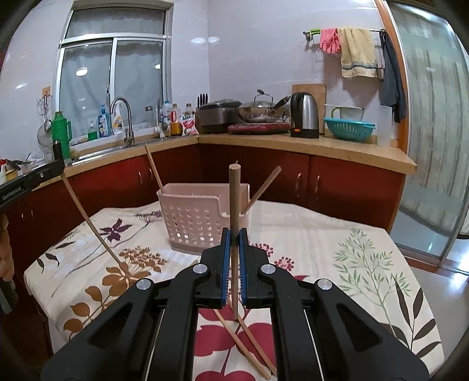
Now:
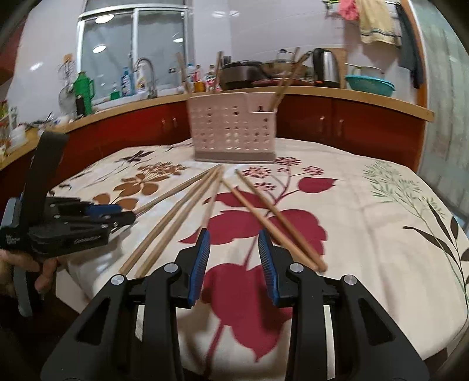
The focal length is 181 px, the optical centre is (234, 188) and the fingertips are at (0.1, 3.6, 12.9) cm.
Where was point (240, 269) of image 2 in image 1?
[219, 375]
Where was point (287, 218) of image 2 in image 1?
[253, 334]
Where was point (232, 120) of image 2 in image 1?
[205, 222]
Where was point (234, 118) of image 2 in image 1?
[207, 220]
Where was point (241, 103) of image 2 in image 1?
[213, 207]
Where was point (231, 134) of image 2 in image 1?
[204, 233]
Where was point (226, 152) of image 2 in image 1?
[200, 247]
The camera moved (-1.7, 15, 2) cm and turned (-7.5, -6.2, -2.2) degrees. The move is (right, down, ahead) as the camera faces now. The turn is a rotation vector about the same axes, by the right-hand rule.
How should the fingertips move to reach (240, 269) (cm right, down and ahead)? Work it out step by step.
Match in image 1: (219, 375)
Lens distortion: too large to triangulate
Estimated depth ~ 15.1 cm
Right of the camera ~ 0.5 cm
Down from the camera ~ 7.2 cm
From the fingertips = (right, down, depth) - fingertips = (0.5, 7.2, 15.1) - (0.1, 3.6, 12.9) = (0.4, 3.6, 2.2) cm
Between the fingers? no
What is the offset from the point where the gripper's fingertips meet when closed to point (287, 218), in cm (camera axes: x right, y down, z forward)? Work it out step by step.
Match in image 1: (253, 334)
Lens distortion: too large to triangulate
Estimated depth ~ 20.6 cm
Right of the camera ~ 6.2 cm
Down from the camera ~ 3.5 cm
From the fingertips = (right, down, depth) - fingertips = (6.2, 3.5, 20.6) - (0.1, 3.6, 12.9) = (6.1, -0.1, 7.7) cm
Between the fingers? no
